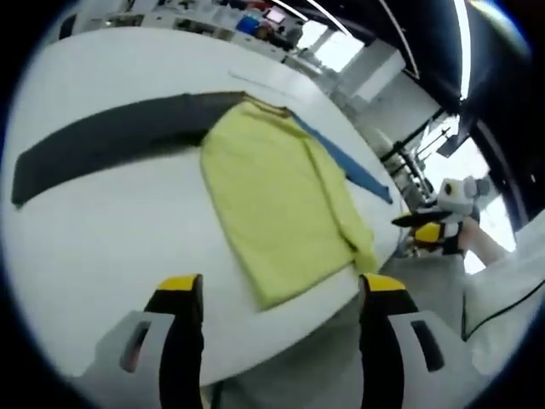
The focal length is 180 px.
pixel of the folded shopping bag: no folded shopping bag visible
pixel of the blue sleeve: <345, 162>
